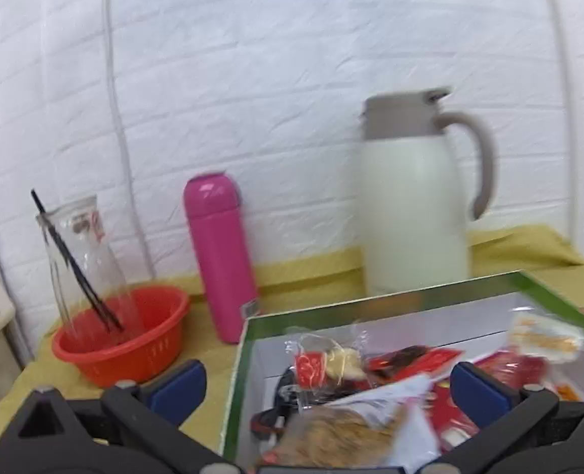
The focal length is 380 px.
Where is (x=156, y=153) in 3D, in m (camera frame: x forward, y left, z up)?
(0.476, 0.183, 0.113)

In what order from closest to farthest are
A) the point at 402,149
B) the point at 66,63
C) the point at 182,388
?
the point at 182,388
the point at 402,149
the point at 66,63

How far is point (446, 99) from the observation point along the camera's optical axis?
463 mm

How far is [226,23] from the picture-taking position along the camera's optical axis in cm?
43.4

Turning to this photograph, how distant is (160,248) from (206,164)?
13.3cm

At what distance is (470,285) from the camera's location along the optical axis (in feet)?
1.093

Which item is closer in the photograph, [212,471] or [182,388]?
[212,471]

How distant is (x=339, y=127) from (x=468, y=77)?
202 mm

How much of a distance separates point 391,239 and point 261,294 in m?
0.201

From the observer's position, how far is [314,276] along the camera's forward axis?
1.655 feet

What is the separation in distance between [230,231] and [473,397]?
34.4 cm

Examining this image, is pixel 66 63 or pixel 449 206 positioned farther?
pixel 66 63

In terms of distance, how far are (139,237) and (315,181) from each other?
25.6cm

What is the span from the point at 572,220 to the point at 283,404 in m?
0.552

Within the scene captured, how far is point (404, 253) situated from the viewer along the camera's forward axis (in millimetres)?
392

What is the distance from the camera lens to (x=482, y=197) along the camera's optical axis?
0.344 metres

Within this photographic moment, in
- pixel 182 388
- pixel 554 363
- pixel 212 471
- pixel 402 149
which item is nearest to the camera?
pixel 212 471

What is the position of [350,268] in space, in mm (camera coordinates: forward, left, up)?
(503, -79, -43)

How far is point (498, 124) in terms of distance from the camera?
1.544 feet

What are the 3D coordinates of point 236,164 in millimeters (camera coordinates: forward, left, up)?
(483, 73, 95)

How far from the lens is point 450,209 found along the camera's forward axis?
376mm

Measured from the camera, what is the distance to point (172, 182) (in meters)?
0.486

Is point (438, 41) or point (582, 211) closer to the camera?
point (438, 41)
